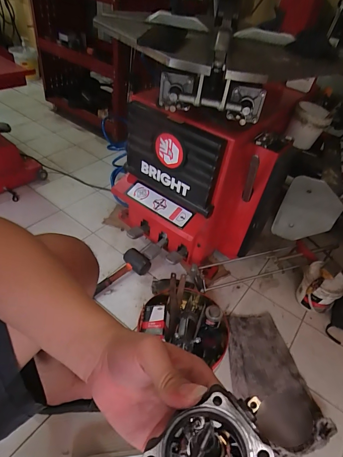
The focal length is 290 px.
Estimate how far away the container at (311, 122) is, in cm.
100.3
